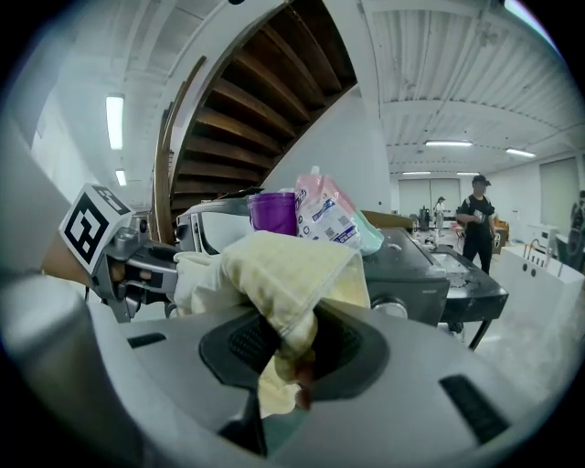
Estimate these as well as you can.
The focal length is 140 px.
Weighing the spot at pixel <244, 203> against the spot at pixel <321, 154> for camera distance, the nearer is the spot at pixel <244, 203>.
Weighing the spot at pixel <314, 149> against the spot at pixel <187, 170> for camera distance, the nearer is the spot at pixel <187, 170>.
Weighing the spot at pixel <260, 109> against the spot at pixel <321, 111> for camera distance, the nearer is the spot at pixel <260, 109>.
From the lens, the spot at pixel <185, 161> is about 1.051m away.
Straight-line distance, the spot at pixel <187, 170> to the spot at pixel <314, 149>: 1.454m.
